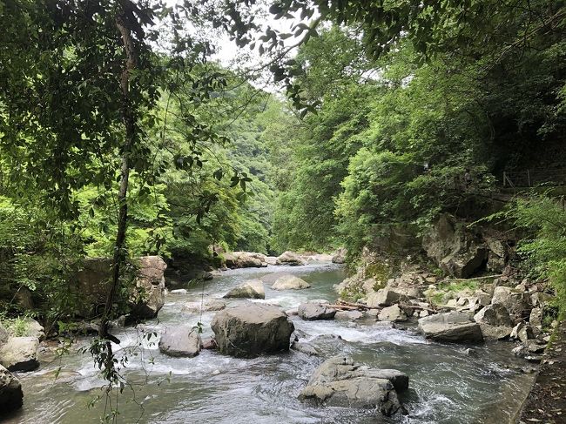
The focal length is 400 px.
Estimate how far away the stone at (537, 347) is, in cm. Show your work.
Edges: (525, 345), (546, 345)
Physical size ≈ 39.7 cm
Size in the image = 546 − 525 = 21 px
Depth = focal length × physical size / size in the image = 400 × 39.7 / 21 = 756.2 cm
